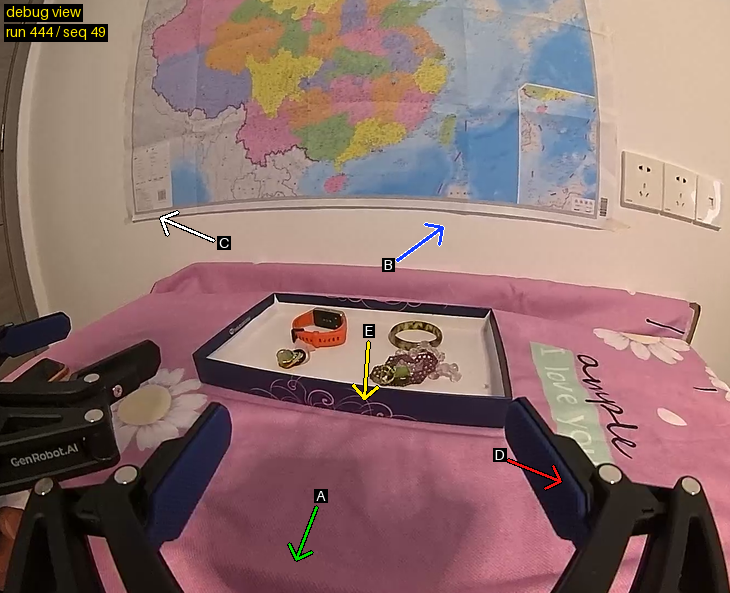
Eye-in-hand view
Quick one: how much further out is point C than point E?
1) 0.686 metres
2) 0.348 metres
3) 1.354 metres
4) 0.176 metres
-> 2
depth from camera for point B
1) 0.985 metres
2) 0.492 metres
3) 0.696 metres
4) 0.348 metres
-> 2
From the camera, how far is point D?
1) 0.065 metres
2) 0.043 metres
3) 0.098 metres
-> 1
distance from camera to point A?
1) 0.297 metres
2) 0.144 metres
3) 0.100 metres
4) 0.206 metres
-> 2
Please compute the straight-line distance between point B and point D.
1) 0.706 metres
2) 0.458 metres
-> 2
